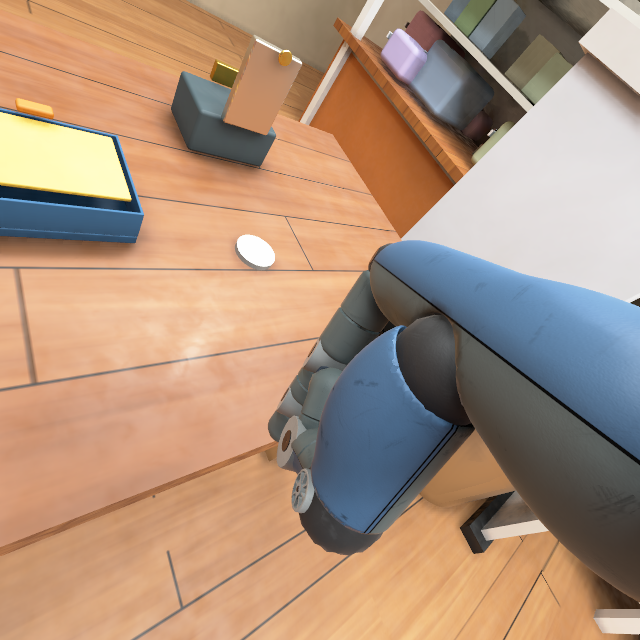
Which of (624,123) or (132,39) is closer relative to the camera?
(624,123)

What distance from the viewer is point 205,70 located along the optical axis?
2.433 meters

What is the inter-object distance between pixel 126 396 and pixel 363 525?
0.888ft

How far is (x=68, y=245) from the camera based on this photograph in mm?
370

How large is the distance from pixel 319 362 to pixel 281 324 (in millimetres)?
262

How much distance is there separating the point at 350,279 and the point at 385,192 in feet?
5.958

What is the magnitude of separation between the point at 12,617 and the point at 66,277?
0.797m

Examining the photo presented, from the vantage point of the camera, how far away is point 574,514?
7.2 centimetres

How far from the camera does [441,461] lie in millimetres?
120

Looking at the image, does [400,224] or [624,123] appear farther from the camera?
[400,224]

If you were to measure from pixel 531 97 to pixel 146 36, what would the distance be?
2355 millimetres

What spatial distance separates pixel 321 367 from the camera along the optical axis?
0.218 m

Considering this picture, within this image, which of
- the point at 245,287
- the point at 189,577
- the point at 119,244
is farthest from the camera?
the point at 189,577

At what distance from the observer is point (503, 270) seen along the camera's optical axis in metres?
0.116

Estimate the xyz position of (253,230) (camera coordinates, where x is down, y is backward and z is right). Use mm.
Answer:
(-139, -552, -103)

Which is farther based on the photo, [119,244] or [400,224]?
[400,224]

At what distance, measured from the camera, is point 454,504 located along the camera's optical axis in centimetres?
142.3

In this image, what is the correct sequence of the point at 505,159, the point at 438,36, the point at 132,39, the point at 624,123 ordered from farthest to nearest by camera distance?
the point at 438,36 → the point at 132,39 → the point at 505,159 → the point at 624,123

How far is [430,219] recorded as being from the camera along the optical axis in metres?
0.971

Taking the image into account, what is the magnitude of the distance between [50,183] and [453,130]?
102.85 inches

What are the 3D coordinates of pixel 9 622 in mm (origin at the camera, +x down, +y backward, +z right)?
(588, -692, -604)

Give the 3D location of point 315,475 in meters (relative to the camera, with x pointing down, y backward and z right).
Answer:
(0.061, -0.139, -0.002)

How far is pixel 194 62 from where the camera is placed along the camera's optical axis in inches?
94.82
